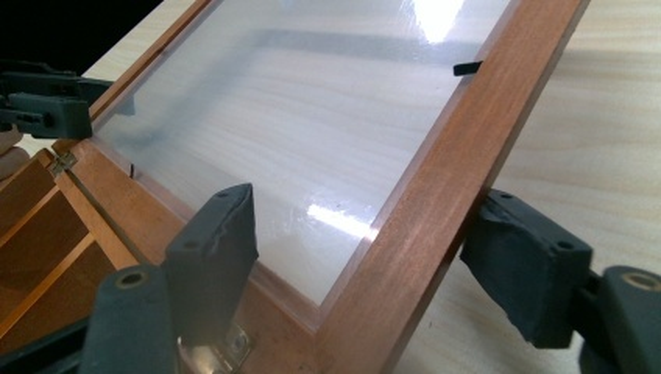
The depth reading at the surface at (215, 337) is 74 millimeters.
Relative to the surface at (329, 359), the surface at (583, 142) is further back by 61 millimeters.
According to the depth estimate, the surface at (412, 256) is 78 millimeters from the camera.
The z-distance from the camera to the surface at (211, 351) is 76 millimeters.
